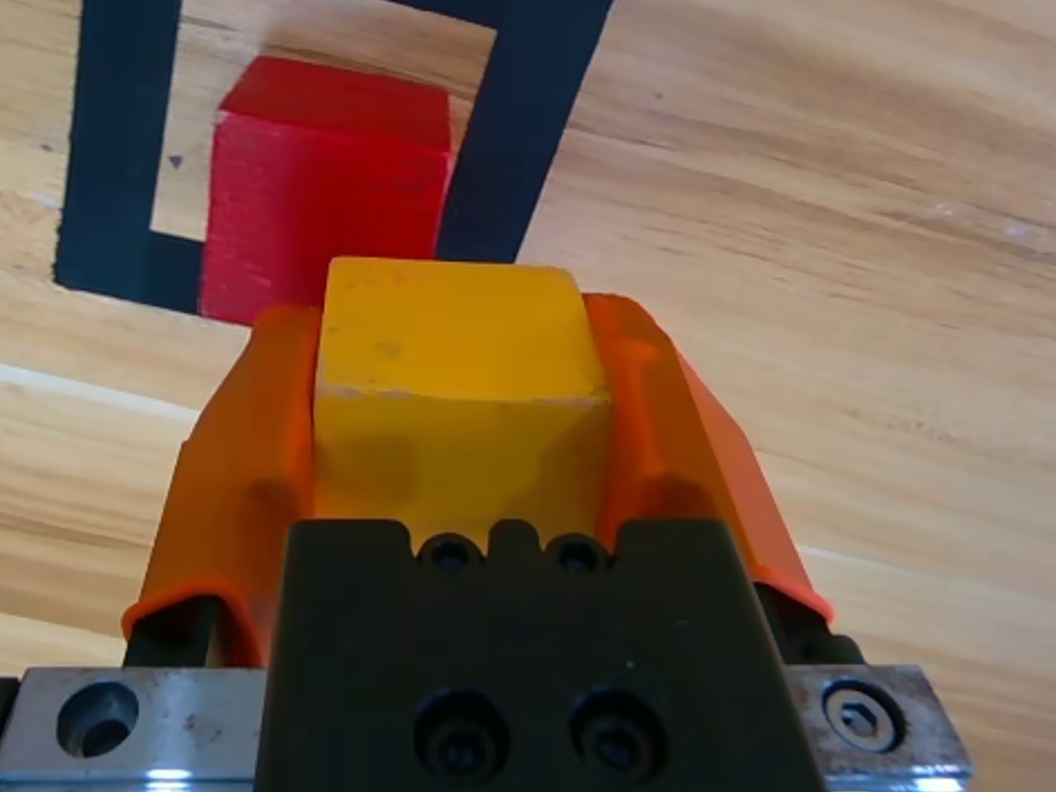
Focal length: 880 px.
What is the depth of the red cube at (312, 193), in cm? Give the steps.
True span ≈ 4.0 cm
Endpoints: (208, 185), (445, 205)
Apparent span = √((445 - 208)² + (205 - 185)²) = 238 px
Distance from the camera = focal length × true span / apparent span = 880 × 4.0 / 238 = 14.8 cm
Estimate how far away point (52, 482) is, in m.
0.234
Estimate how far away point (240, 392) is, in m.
0.118
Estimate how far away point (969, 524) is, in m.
0.234
